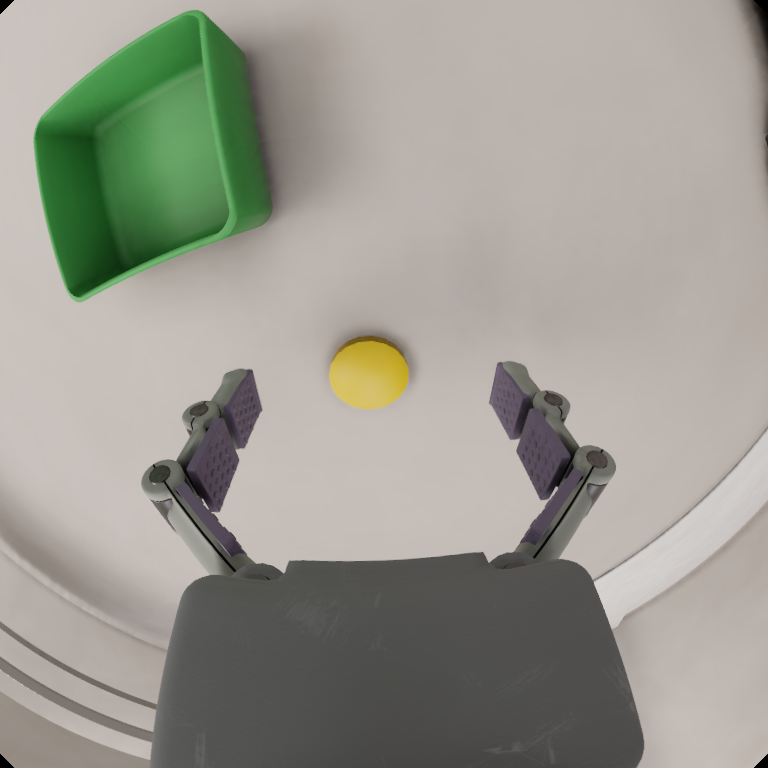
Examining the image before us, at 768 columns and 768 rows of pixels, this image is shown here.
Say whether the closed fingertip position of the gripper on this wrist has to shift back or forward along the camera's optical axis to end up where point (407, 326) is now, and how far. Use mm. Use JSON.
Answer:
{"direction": "forward", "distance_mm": 28}

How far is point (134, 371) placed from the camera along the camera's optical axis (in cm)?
17.2

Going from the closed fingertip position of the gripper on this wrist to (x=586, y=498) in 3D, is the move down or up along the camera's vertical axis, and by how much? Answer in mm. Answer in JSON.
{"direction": "down", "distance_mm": 33}

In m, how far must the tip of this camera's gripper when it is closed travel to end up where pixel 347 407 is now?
0.060

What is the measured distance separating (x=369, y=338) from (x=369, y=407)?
0.041m

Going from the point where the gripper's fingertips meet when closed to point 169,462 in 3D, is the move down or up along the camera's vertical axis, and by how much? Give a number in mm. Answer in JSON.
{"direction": "down", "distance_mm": 24}

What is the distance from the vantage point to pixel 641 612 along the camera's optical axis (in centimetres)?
108.1

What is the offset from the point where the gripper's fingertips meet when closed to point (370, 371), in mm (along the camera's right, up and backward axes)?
(-3, 7, -28)

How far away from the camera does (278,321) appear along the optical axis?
163 millimetres

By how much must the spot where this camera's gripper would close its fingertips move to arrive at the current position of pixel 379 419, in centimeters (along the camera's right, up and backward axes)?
(0.1, -2.2, -6.2)

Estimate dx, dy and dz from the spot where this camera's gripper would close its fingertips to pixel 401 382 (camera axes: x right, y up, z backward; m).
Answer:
(0.013, 0.001, -0.035)

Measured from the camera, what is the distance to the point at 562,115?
0.343 feet

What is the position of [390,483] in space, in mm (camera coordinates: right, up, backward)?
(5, -76, -236)

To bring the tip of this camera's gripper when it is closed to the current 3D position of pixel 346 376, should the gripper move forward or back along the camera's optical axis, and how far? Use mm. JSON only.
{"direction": "forward", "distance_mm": 29}

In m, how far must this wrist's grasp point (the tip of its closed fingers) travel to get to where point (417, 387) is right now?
0.055

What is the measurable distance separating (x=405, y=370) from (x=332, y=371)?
39 millimetres

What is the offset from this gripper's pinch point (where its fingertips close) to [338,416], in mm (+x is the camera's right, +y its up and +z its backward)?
(-25, -20, -59)

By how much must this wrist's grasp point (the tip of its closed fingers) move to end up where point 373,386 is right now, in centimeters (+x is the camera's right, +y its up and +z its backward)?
(-0.2, -0.1, -3.4)

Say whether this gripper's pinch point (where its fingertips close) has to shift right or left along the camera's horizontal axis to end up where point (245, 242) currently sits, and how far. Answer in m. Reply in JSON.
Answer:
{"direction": "left", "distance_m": 0.065}

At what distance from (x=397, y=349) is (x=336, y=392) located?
0.042 meters
